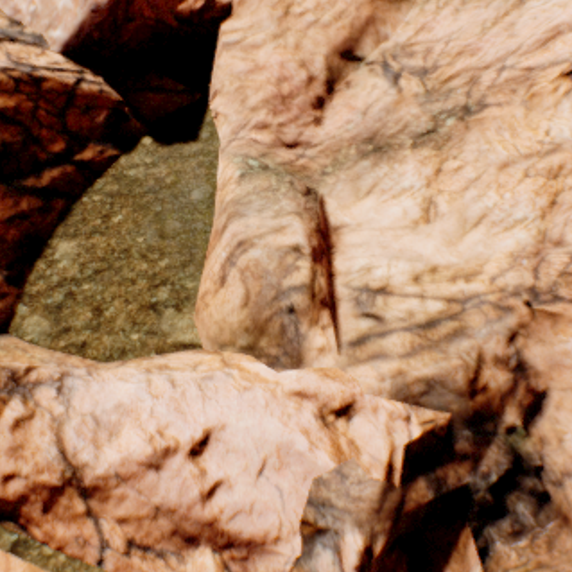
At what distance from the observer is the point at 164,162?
18758 mm

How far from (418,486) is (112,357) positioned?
28.1ft

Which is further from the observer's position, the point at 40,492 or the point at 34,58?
the point at 34,58

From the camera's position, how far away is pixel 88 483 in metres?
14.6

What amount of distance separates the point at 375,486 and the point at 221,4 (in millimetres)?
16756

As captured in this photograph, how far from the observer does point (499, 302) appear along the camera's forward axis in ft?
49.3

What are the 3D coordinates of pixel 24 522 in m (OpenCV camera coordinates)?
(-6.52, 5.70, 14.87)

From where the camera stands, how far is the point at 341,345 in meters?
15.4

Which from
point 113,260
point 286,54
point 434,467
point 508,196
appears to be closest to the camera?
point 434,467

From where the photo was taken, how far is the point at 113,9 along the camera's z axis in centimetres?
1722

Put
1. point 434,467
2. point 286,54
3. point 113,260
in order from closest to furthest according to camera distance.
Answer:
point 434,467 < point 113,260 < point 286,54

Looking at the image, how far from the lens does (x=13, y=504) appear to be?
48.6 feet

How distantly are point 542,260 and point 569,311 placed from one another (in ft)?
4.38

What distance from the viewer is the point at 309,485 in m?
13.8

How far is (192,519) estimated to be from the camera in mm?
14213

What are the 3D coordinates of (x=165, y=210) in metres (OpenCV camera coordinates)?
(-3.88, -2.48, 17.99)

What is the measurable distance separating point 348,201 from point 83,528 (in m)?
11.3

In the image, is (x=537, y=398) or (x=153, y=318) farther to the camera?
(x=153, y=318)

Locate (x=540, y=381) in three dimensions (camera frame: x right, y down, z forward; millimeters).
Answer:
(6041, 2109, 14922)

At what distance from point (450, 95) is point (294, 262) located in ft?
24.8

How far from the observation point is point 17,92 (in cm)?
1655

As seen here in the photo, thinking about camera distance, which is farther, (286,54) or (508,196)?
(286,54)

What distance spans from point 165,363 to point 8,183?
7.23 metres
